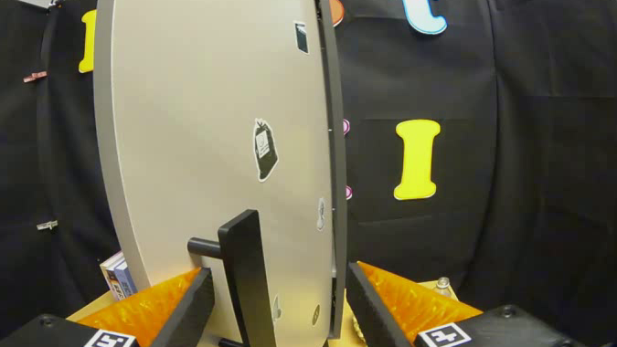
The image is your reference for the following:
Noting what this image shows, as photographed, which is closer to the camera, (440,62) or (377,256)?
(440,62)

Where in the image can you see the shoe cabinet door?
[207,123]

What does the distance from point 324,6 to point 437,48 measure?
0.651 m

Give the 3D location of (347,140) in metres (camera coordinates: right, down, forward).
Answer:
(0.127, -0.120, 0.950)

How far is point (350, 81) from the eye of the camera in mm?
900

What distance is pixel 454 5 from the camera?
2.669 feet

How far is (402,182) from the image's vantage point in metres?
0.984

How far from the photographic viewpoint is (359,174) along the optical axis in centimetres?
97.9

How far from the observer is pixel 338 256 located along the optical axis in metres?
0.493

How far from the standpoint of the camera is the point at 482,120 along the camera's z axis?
0.919 metres

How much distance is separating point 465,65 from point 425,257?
80.9cm

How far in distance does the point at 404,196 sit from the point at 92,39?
4.327ft

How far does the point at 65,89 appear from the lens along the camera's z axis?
815 mm

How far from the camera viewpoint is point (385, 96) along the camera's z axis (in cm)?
90.9

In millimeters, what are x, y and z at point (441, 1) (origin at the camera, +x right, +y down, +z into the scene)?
(497, -671, 813)

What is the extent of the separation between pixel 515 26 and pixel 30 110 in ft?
6.008
